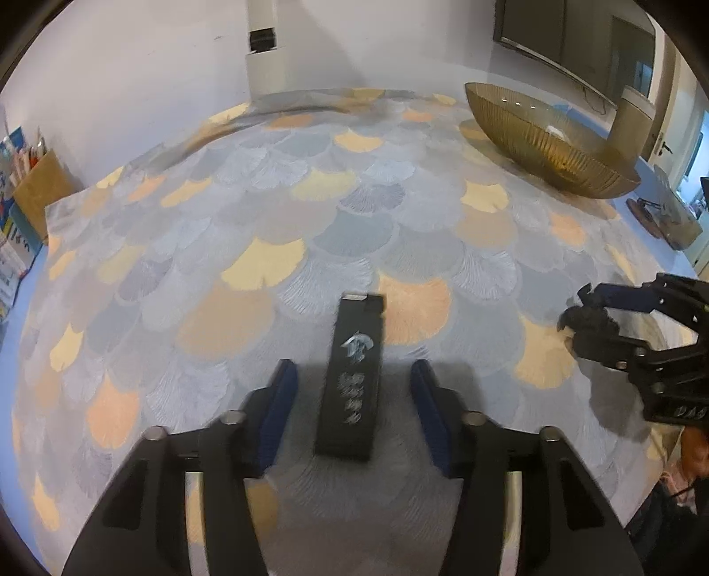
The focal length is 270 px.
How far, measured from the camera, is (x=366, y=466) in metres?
0.099

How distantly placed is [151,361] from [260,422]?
0.099 meters

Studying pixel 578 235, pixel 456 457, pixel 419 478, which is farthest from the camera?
pixel 578 235

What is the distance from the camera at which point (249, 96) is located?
25.2 cm

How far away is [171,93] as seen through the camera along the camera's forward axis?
0.238 m

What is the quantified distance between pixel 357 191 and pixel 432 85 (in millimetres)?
367

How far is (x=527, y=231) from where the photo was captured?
7.29 inches

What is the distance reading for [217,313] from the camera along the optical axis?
142mm

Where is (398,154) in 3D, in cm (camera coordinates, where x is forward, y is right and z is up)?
(24.7, 4.8, 14.2)

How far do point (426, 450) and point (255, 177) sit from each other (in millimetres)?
238

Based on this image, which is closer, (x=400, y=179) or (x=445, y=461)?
(x=445, y=461)

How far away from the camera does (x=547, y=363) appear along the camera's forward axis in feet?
0.402

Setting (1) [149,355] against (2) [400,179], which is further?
(2) [400,179]

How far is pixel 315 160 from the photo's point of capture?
0.750ft

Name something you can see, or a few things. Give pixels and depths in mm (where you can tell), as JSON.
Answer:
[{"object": "dark figurine", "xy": [586, 321]}, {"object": "flat black rectangular box", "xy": [353, 376], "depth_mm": 112}]

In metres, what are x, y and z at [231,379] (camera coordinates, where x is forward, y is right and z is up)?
(0.121, -0.059, -0.041)

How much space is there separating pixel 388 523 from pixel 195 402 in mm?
107

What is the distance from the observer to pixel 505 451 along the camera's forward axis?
5.8cm
